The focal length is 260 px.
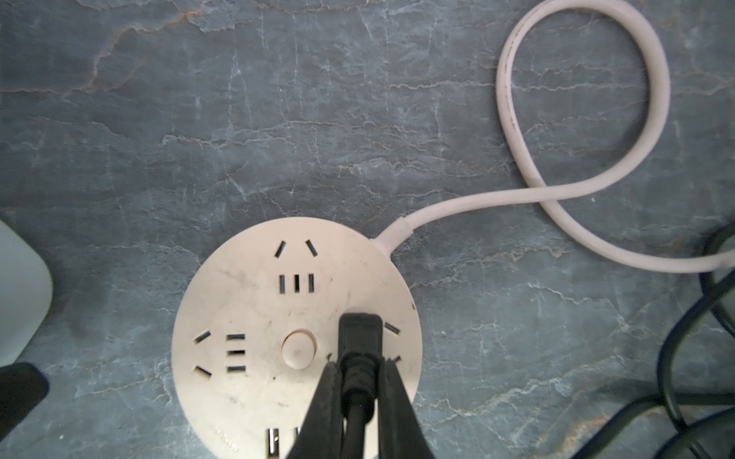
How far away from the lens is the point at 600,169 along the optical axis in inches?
5.76

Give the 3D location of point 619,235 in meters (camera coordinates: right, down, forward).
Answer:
(0.147, 0.004, 0.145)

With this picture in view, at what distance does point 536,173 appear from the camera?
0.456 feet

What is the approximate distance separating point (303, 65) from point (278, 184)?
0.064 metres

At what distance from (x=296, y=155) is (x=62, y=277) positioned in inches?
5.49

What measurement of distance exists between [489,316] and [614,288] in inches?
2.88

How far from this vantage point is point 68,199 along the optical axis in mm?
139

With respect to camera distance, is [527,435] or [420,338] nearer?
[420,338]

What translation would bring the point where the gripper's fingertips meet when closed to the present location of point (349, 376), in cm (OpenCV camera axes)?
(-0.4, -0.6, -1.3)

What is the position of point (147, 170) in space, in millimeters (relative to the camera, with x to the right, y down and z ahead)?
(-116, -30, 140)

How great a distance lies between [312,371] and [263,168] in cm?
9.9

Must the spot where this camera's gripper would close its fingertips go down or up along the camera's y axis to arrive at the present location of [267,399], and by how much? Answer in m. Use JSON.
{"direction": "down", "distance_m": 0.018}

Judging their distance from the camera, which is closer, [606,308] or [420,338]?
[420,338]

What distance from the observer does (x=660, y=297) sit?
14.5 centimetres

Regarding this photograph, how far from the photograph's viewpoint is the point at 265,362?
0.362 feet

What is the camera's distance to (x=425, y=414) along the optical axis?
0.140 m

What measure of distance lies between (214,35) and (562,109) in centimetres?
20.1

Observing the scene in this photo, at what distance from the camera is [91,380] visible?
5.37 inches

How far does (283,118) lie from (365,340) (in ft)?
0.380

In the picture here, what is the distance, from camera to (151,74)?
0.141 meters

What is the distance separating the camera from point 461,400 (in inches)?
5.55

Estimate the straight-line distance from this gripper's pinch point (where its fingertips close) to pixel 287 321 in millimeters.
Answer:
38

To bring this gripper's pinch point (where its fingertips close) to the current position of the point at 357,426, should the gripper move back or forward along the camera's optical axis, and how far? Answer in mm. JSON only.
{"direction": "back", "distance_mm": 26}

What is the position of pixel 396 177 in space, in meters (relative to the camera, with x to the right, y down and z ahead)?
(0.020, -0.027, 0.143)

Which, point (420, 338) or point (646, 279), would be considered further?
point (646, 279)
